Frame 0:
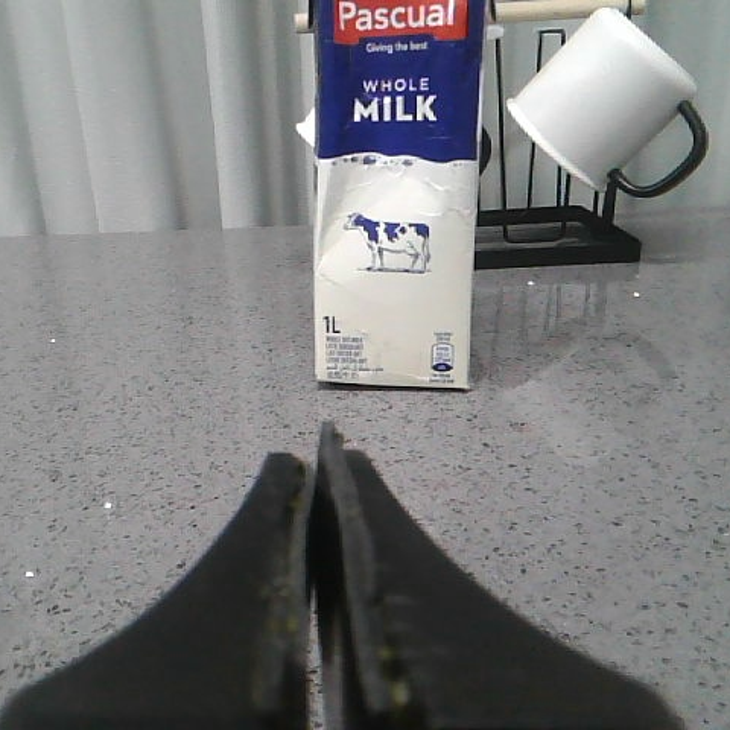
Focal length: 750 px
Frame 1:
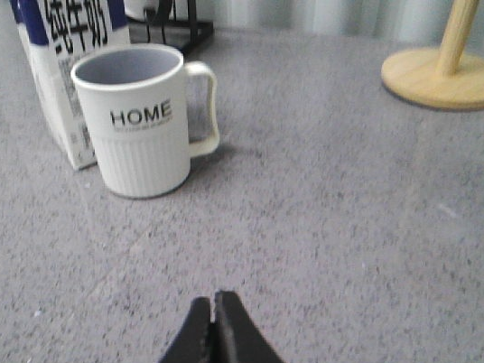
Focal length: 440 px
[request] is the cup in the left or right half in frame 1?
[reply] Left.
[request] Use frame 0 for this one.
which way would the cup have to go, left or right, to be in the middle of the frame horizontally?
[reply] Left.
